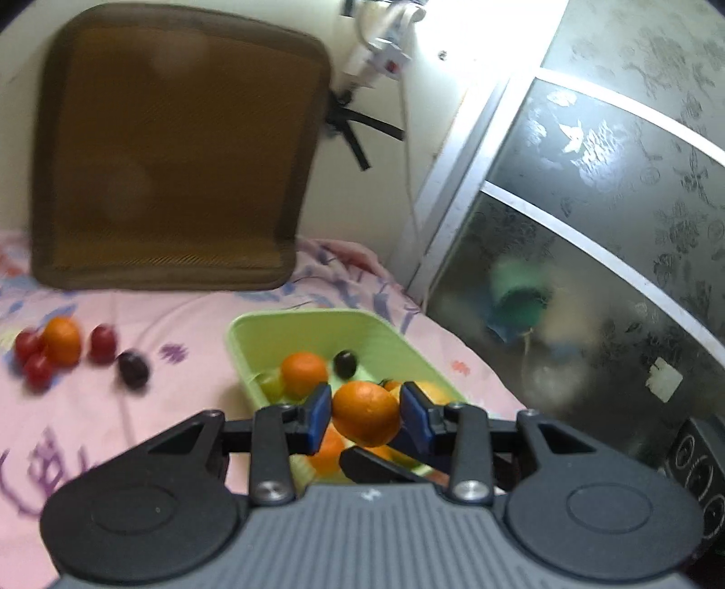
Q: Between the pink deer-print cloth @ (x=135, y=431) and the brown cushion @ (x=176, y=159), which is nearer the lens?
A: The pink deer-print cloth
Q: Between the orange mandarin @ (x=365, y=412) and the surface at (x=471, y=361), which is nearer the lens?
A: The orange mandarin @ (x=365, y=412)
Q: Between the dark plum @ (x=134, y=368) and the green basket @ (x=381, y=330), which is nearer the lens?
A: The dark plum
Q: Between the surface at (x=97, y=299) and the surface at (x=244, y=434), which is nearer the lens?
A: The surface at (x=244, y=434)
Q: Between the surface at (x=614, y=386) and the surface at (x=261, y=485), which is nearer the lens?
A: The surface at (x=261, y=485)
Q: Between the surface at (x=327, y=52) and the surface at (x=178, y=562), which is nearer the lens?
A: The surface at (x=178, y=562)
